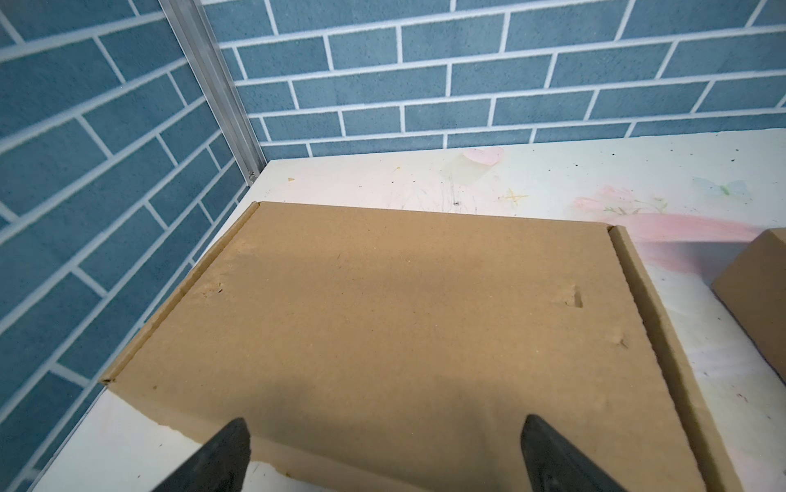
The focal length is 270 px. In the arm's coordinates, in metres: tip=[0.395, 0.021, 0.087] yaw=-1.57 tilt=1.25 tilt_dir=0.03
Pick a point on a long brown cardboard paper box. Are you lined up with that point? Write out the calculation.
Long brown cardboard paper box: at (383, 333)
Going straight down, the gripper lands at: (385, 452)
Gap right in the image ≈ 0.000 m
Gap up in the image ≈ 0.052 m
Image right, in the arm's axes = (cos(yaw), sin(yaw)) = (cos(-1.57), sin(-1.57)) = (0.001, -1.000)
Image up, in the arm's axes = (-sin(yaw), cos(yaw)) = (1.000, 0.001)
Move = gap right * image right + gap up * image up = 0.000 * (0.001, -1.000) + 0.052 * (1.000, 0.001) = (0.052, 0.000) m
Target = tip + move = (0.395, 0.021) + (0.052, 0.000) = (0.447, 0.021) m
Length of the move = sqrt(0.052^2 + 0.000^2) = 0.052 m
Lined up (within 0.02 m)? 0.052 >= 0.02, so no
